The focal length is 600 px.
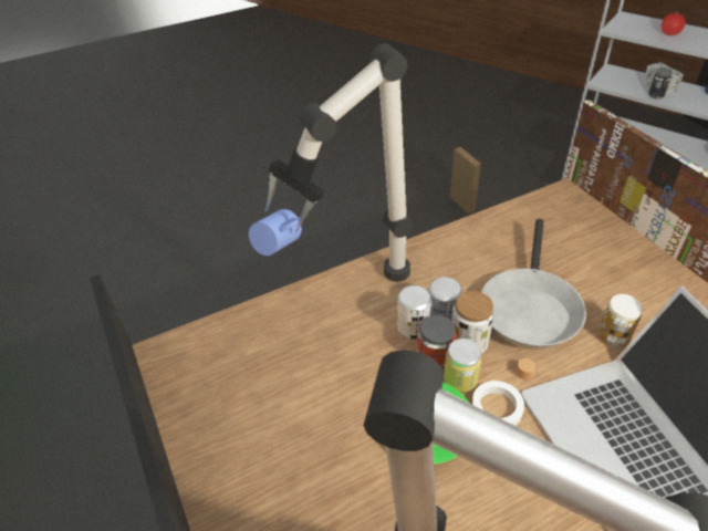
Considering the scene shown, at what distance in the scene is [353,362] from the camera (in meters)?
1.357

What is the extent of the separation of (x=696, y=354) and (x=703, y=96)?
1709 mm

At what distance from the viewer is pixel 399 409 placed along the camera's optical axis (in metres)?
0.595

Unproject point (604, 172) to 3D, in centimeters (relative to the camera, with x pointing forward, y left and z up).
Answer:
(167.2, -69.8, 26.0)

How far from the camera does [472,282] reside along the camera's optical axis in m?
1.521

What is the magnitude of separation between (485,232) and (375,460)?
74.1 cm

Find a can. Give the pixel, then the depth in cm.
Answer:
[413,310], 132.3 cm

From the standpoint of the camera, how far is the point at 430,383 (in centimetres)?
62.8

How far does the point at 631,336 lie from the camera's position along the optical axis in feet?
4.383

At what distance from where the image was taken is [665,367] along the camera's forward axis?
1.218 m

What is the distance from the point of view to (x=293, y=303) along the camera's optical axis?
58.73 inches

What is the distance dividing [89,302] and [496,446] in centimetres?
248.7

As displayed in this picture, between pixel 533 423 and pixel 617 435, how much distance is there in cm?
16.0

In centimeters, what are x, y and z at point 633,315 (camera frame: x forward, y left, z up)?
(128.5, -59.8, -10.8)

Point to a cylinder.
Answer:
(526, 368)

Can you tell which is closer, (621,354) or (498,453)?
(498,453)

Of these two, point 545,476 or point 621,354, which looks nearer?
point 545,476

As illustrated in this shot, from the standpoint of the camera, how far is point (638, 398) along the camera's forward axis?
1.248m

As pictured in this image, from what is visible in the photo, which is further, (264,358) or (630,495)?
(264,358)

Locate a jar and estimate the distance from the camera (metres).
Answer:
(436, 337), 1.277 metres
